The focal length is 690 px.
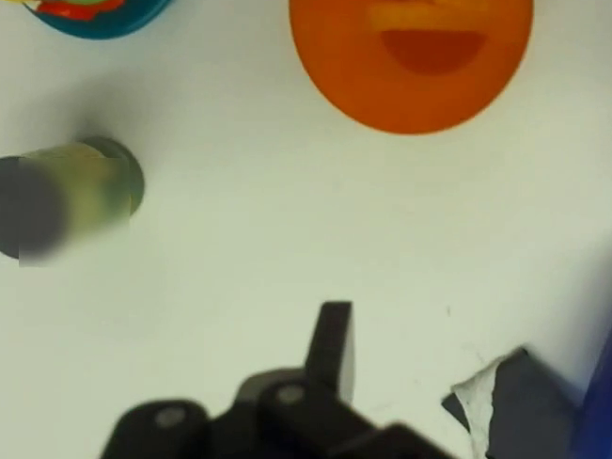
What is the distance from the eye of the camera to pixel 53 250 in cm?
29.9

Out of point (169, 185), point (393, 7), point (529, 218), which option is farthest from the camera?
point (169, 185)

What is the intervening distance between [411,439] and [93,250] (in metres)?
0.301

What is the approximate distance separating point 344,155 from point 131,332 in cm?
15.2

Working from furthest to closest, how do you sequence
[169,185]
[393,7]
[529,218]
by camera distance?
[169,185], [529,218], [393,7]

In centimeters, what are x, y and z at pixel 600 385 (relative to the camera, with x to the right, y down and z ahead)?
(12.3, 6.5, 27.5)

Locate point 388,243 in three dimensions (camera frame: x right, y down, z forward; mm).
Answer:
(39, 6, 324)

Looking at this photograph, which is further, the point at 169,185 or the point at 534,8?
the point at 169,185

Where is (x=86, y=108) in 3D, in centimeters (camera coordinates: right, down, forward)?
(-10.3, -5.8, 34.9)

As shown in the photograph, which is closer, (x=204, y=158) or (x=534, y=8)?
(x=534, y=8)

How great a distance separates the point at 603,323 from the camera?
306 millimetres

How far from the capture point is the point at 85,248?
1.218 ft

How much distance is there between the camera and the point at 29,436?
1.369 feet

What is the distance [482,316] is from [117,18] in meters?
0.214

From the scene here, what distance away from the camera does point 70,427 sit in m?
0.407

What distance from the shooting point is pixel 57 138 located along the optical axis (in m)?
0.358

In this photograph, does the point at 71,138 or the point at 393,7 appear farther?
the point at 71,138

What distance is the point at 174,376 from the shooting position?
14.90 inches

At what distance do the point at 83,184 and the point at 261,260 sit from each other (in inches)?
3.46

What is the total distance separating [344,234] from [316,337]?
0.632ft

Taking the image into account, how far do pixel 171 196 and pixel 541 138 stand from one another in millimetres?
178

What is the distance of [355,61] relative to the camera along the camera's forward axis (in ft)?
0.833

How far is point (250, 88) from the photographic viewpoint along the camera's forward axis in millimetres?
322
